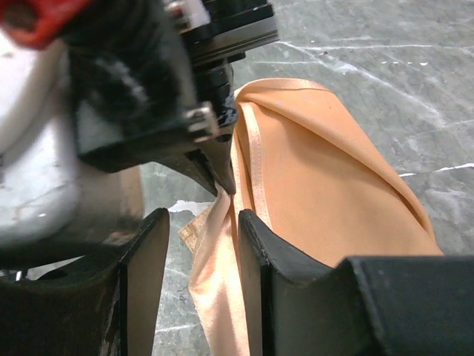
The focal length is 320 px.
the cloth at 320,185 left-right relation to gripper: right
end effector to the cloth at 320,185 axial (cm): 5
